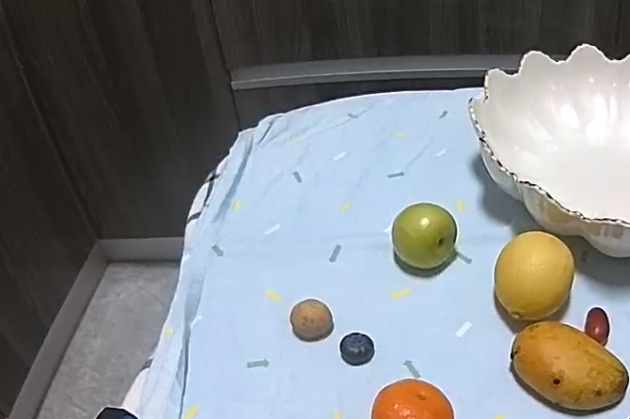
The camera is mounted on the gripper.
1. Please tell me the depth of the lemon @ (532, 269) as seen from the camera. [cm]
The depth is 36.8 cm.
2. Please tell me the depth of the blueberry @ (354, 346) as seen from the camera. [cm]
The depth is 37.3 cm.
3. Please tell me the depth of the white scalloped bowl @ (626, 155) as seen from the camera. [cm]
The depth is 51.8 cm.
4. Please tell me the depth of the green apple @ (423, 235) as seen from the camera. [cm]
The depth is 41.2 cm.
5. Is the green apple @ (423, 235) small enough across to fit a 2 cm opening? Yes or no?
No.
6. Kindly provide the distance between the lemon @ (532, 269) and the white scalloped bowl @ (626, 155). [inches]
They're about 9.0 in apart.
